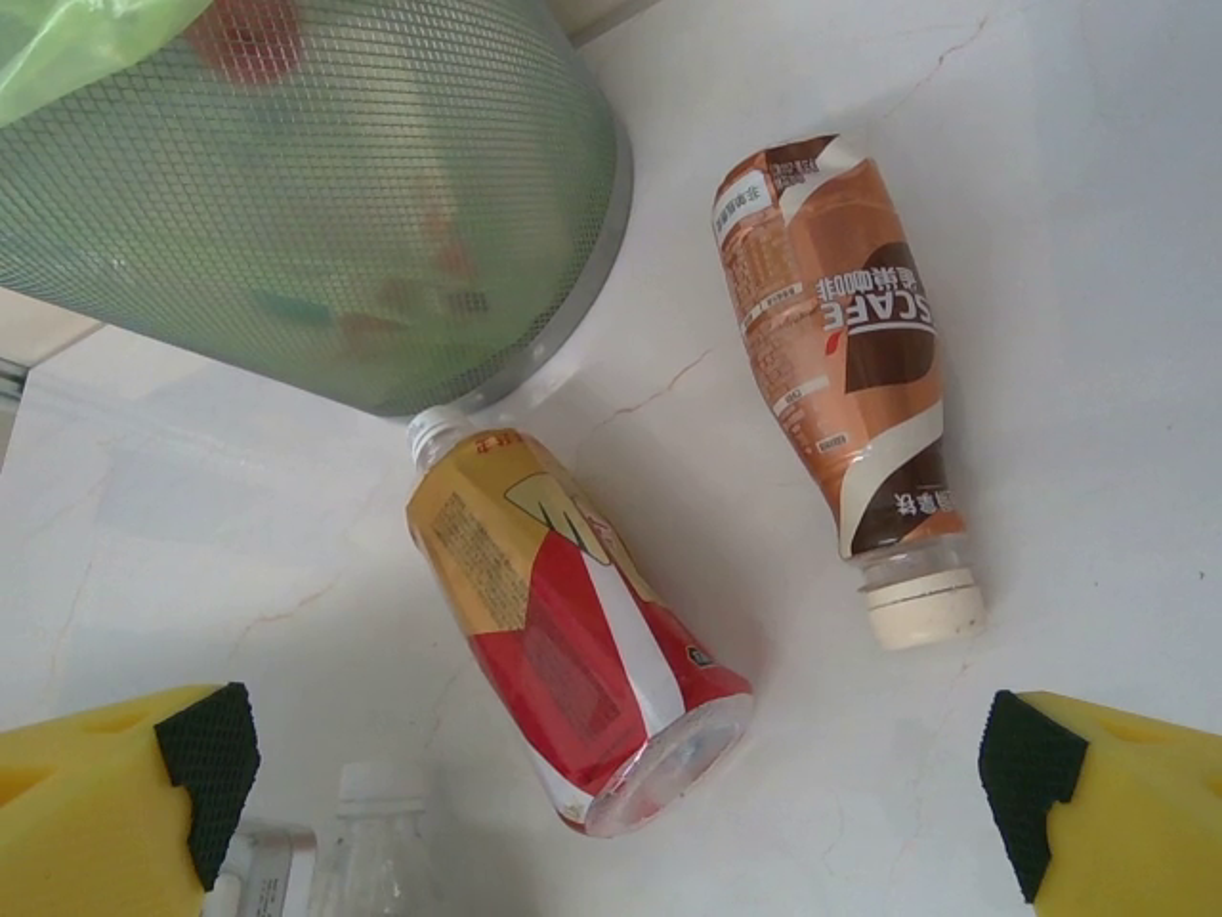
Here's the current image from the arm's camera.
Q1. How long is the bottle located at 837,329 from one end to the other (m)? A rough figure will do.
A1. 0.16 m

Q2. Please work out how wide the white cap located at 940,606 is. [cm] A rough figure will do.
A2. 2 cm

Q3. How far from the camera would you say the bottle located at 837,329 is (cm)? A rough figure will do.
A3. 22 cm

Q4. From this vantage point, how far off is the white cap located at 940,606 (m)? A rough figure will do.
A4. 0.21 m

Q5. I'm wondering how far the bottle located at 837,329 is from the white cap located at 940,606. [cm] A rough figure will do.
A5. 8 cm

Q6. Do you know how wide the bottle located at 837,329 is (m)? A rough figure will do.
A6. 0.05 m

